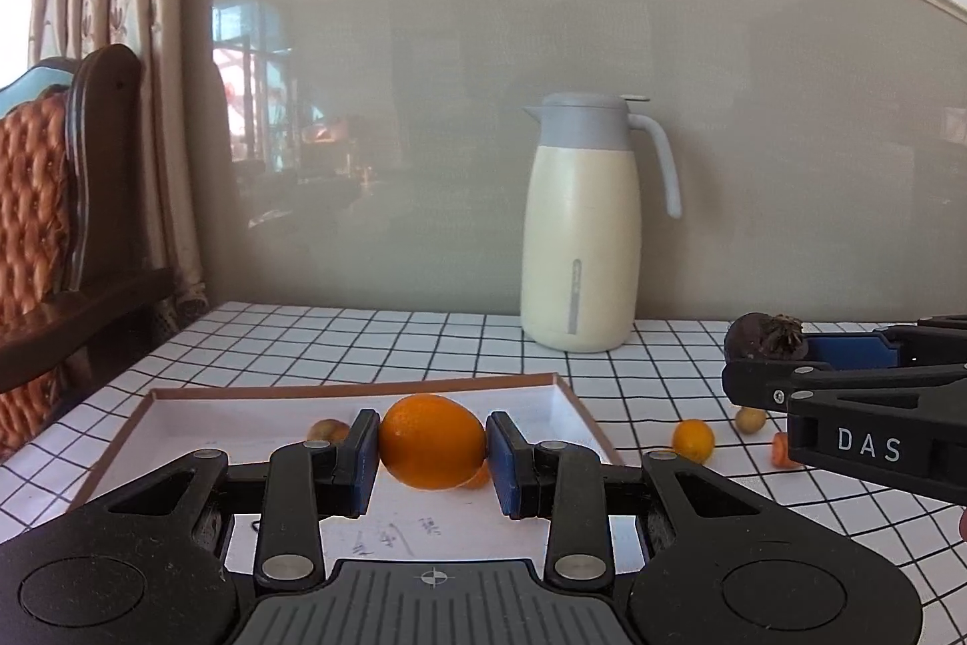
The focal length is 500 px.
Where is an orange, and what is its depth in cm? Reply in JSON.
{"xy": [433, 443], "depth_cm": 13.5}
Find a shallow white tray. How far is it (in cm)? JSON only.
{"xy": [407, 524], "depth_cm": 29.6}
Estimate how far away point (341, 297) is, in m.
0.718
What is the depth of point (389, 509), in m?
0.308
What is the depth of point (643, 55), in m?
0.542
